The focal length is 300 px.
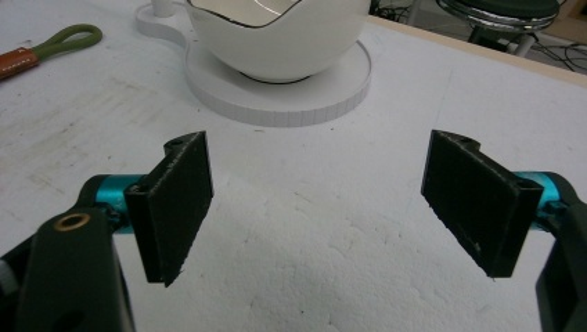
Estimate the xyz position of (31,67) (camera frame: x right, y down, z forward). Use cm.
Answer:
(-22.3, -8.4, 25.4)

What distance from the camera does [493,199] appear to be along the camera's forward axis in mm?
77

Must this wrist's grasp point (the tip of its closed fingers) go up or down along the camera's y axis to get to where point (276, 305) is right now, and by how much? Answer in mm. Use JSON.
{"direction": "down", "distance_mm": 60}

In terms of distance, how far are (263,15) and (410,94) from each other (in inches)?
5.73

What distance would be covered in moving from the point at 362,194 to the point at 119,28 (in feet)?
0.998

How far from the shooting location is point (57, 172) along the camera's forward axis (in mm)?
186

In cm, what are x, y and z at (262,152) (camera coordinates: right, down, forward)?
(-2.1, -0.9, 20.7)

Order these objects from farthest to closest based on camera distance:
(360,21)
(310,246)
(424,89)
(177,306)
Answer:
(424,89)
(360,21)
(310,246)
(177,306)

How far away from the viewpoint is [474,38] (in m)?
0.938

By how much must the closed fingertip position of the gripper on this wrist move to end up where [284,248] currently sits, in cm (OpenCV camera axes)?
(-1.3, 3.8, 5.0)

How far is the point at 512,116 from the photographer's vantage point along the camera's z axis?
0.251 m

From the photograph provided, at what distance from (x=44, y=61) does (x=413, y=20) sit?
1.718 m

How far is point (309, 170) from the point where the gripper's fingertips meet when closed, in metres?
0.087

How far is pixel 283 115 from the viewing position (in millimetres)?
220

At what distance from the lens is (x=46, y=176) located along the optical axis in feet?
0.601

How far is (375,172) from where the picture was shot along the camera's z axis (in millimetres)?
201

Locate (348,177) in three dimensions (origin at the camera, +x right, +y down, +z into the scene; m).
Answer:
(0.036, 0.008, 0.197)

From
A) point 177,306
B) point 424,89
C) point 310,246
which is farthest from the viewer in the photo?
point 424,89

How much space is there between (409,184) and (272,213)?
0.300 feet

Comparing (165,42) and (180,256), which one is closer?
(180,256)

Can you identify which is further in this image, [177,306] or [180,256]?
[177,306]

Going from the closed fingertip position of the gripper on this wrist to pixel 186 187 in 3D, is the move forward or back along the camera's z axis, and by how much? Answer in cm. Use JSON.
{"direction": "back", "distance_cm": 2.4}

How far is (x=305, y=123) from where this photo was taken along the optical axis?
226 millimetres

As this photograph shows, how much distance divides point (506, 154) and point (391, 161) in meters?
0.090

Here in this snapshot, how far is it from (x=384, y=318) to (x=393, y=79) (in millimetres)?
211

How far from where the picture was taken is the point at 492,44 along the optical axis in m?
1.696

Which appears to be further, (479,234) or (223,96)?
(223,96)
